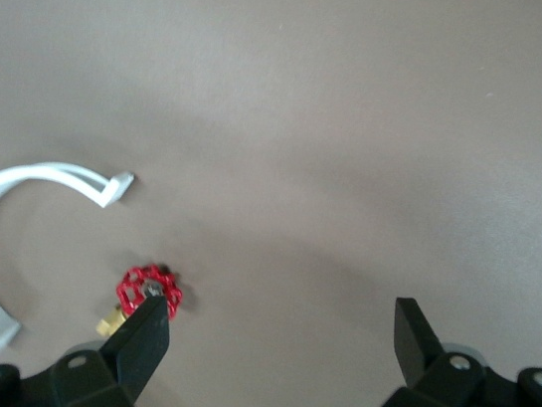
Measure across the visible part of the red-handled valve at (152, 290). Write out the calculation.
Actual size ≈ 4.9 cm
Opposite edges: (116, 288), (181, 293)
Size in the image = √((181 - 116)² + (293 - 288)²) = 65 px
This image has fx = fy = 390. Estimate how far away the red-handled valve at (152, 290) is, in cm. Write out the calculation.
Depth = focal length × actual size / size in the image = 390 × 4.9 / 65 = 29.4 cm
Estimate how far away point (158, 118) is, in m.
0.320
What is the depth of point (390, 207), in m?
0.324
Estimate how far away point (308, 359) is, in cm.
34.0
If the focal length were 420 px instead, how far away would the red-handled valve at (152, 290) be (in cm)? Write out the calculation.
Depth = focal length × actual size / size in the image = 420 × 4.9 / 65 = 31.7 cm
